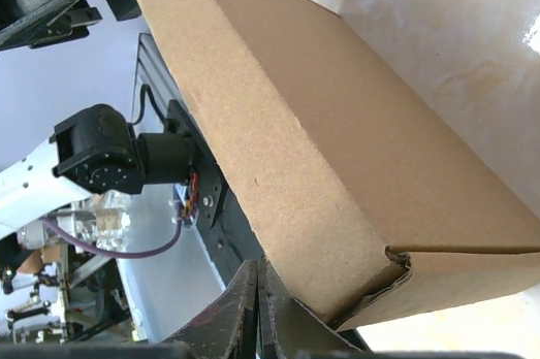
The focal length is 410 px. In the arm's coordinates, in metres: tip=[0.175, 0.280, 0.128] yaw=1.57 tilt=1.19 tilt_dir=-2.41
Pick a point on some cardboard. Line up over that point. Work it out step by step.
Cardboard: pixel (362, 194)
Spot straight below the gripper: (456, 239)
Offset right in the image: about 0.048 m (measured parallel to the ground, though from here the point appears left of the landing spot)
Offset up in the image: about 0.029 m
Image right, in the arm's axes = (cos(yaw), sin(yaw)) = (cos(1.57), sin(1.57)) = (0.001, 1.000)
Image up, in the arm's axes = (-sin(yaw), cos(yaw)) = (-1.000, 0.001)
Move = offset right * image right + offset up * image up = 0.048 * (0.001, 1.000) + 0.029 * (-1.000, 0.001) = (-0.029, 0.048) m
Goal = tip + move = (0.175, 0.280) + (-0.029, 0.048) = (0.146, 0.328) m
Distance to move = sqrt((-0.029)^2 + 0.048^2) = 0.056 m
Already lined up (within 0.02 m)? 0.056 >= 0.02, so no
